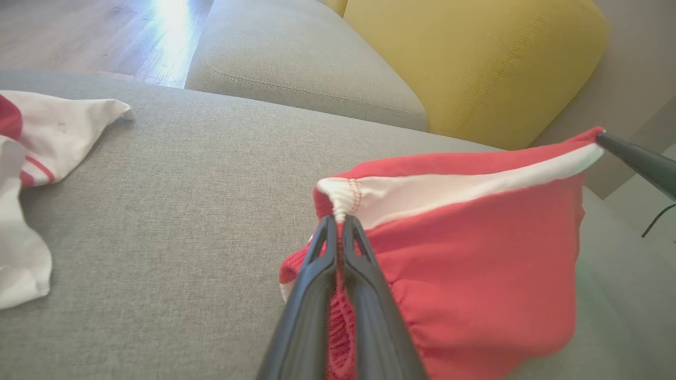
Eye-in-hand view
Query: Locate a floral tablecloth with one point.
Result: I don't see a floral tablecloth.
Query: What's the z-distance of the yellow cushion at (475, 63) from the camera?
Result: ~23.3 inches.
Query: How far is the spot at (217, 39) away from the spot at (170, 343)?
Result: ~24.2 inches.
